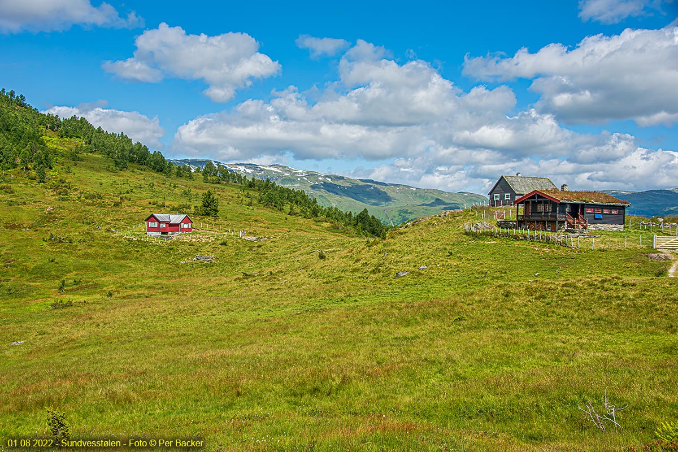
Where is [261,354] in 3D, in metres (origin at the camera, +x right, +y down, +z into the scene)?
(-4.16, 6.88, 19.48)

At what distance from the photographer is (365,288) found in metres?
38.1

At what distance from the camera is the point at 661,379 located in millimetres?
11344

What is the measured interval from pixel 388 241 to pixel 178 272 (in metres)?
38.1

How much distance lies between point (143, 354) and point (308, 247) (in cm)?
5435

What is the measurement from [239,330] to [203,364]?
9358 millimetres

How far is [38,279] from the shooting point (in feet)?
184

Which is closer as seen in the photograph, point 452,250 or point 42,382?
point 42,382

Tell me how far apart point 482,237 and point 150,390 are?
143 ft

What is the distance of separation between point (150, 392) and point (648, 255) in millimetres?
40554

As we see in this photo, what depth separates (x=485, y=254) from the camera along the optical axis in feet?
136

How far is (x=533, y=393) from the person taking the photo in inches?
462

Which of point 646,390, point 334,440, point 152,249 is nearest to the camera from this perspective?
point 334,440

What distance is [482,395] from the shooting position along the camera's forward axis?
1210cm

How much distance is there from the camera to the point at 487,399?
1170 centimetres

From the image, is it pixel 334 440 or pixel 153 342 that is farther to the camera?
pixel 153 342

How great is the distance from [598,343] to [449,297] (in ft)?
43.3

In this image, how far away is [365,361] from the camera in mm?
16578

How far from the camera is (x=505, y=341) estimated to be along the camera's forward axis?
59.7 feet

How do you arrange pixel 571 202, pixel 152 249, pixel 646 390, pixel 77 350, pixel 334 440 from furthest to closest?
pixel 152 249 > pixel 571 202 > pixel 77 350 > pixel 646 390 > pixel 334 440

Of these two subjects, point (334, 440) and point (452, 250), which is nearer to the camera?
point (334, 440)

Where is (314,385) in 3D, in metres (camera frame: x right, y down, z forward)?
(-0.94, 6.22, 14.18)

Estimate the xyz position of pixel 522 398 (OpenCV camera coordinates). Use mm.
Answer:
(5794, 5455, 11508)
